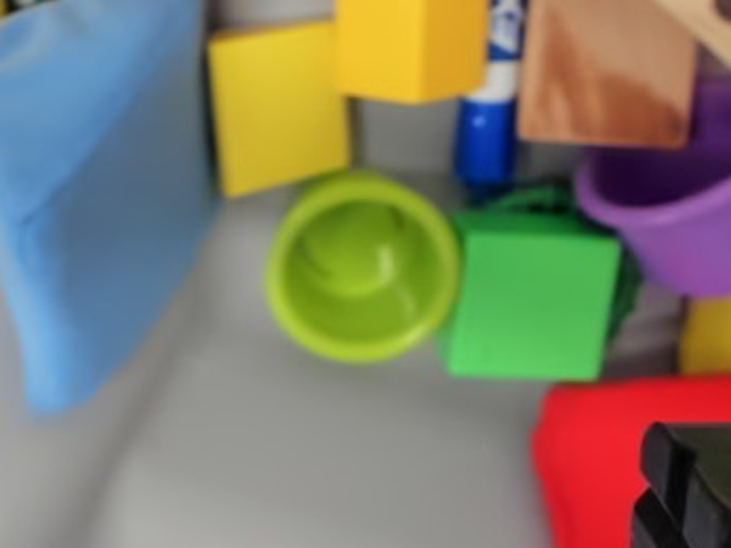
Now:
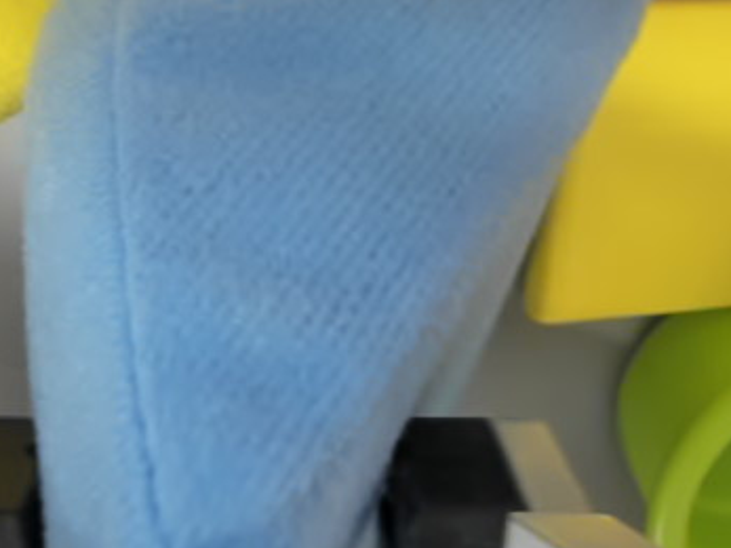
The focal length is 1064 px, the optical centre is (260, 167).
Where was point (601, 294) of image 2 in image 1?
[234, 171]
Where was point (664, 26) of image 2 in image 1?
[243, 43]
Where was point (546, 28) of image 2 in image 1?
[143, 53]
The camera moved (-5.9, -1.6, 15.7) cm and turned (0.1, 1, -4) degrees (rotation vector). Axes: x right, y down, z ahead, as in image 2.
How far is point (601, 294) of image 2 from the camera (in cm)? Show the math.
Same point in image 1: (234, 171)
Lens distortion: small
Without the rotation = (234, 171) rotated by (-0.1, -1, 4) degrees = (215, 170)
Shift in x = 215 - 601 = -386 px
Pixels from centre = 215 - 260 = -45 px
Depth = (focal length × move right - pixels from centre × move ahead) / shift = (1064 × (-5.9) - (-45) × 15.7) / (-386) = (-6277.6 - (-706.5)) / (-386) = -5571.1 / (-386) = 14.4 cm
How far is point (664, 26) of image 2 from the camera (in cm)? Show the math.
Same point in image 1: (243, 43)
Lens distortion: small
Without the rotation = (243, 43) rotated by (-0.1, -1, 4) degrees = (233, 43)
Shift in x = 233 - 664 = -431 px
Pixels from centre = 233 - 260 = -27 px
Depth = (focal length × move right - pixels from centre × move ahead) / shift = (1064 × (-5.9) - (-27) × 15.7) / (-431) = (-6277.6 - (-423.9)) / (-431) = -5853.7 / (-431) = 13.6 cm
